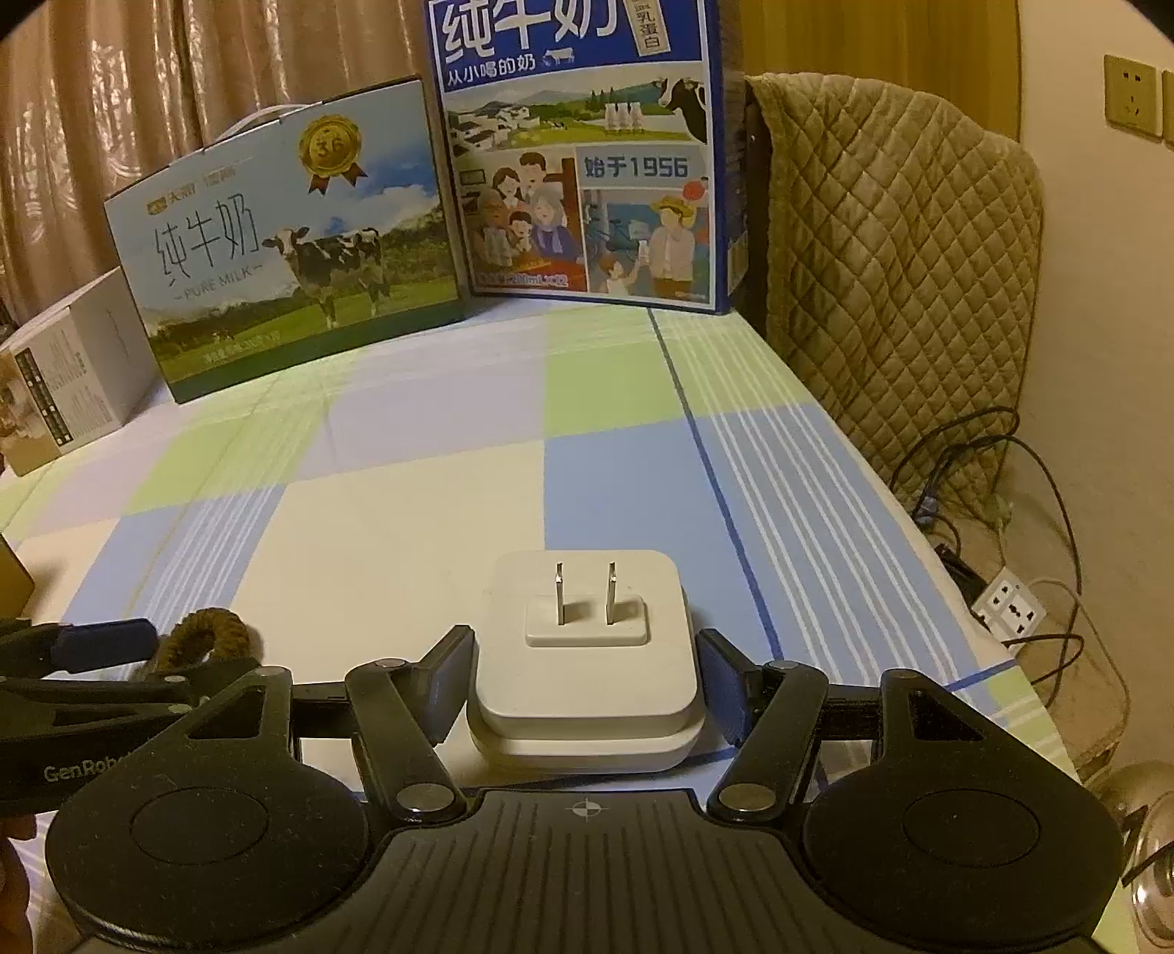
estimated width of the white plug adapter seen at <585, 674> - 49 millimeters.
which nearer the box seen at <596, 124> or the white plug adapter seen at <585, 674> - The white plug adapter.
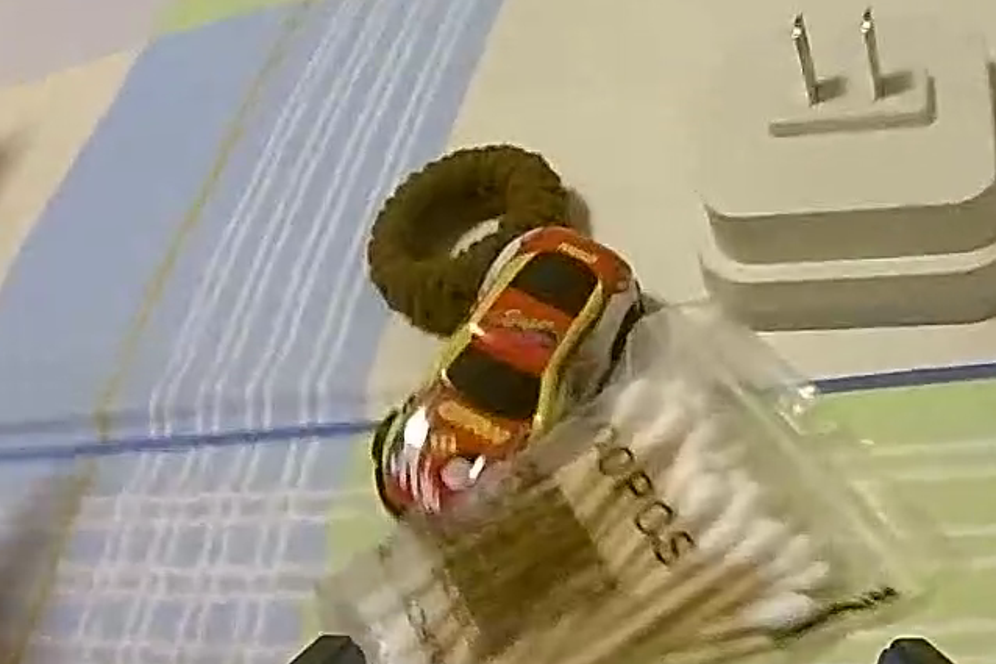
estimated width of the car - 25 millimeters.
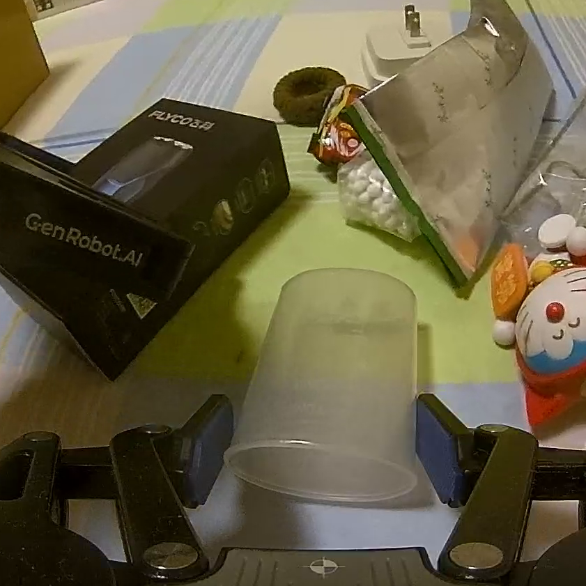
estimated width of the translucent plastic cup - 45 millimeters.
